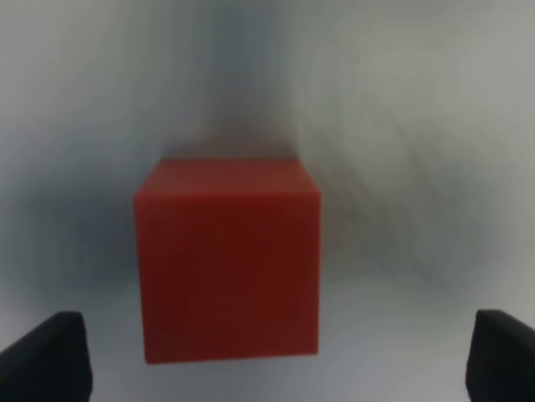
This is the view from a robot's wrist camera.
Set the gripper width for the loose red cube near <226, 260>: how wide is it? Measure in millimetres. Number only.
40

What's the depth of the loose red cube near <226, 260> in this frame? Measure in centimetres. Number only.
11.3

